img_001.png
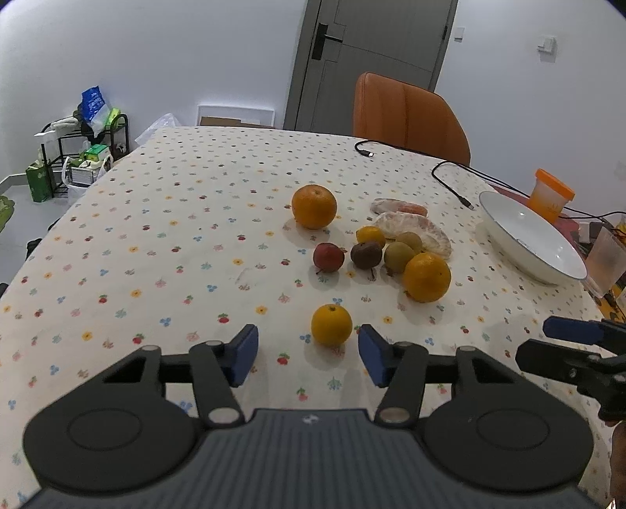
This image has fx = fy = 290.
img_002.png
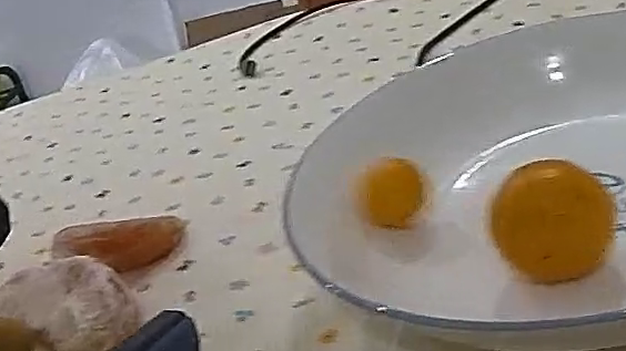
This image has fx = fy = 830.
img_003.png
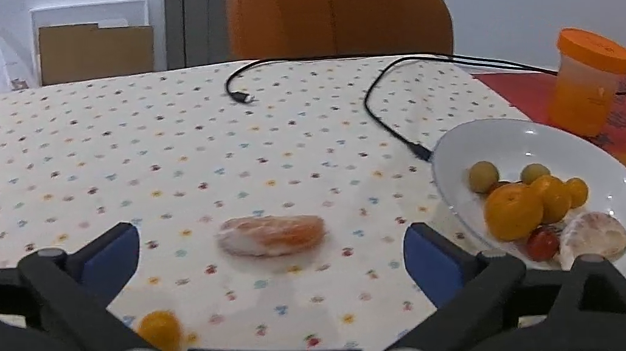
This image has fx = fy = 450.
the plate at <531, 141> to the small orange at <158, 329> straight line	351 mm.
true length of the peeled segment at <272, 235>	71 mm.
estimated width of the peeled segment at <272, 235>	27 mm.
